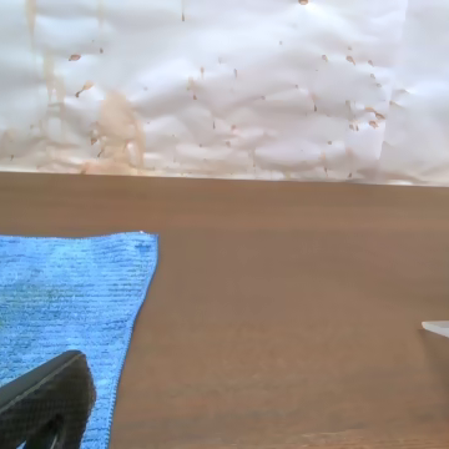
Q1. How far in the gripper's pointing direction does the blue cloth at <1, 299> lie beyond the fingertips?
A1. Only counting the approach direction, the blue cloth at <1, 299> is forward of the fingertip plane by 193 mm.

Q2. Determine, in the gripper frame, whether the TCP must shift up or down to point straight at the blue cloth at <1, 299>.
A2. In the tool frame, pointing straight at the blue cloth at <1, 299> requires the gripper to move down.

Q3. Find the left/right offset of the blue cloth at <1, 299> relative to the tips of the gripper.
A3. The left/right displacement of the blue cloth at <1, 299> relative to the tool tip is 249 mm left.

